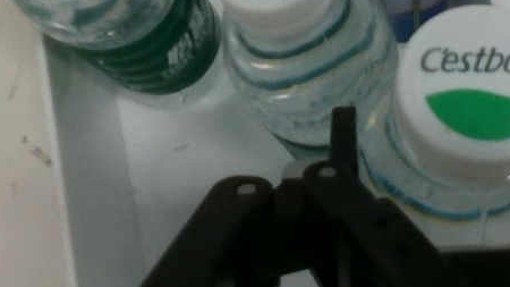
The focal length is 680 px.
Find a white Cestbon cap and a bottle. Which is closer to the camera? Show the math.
White Cestbon cap: pixel (482, 84), depth ~ 14.3 cm
Bottle: pixel (311, 48), depth ~ 20.2 cm
Compare the depths: 14.3 < 20.2
Answer: white Cestbon cap
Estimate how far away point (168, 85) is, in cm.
32.1
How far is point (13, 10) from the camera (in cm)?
39.7
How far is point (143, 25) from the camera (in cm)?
27.2
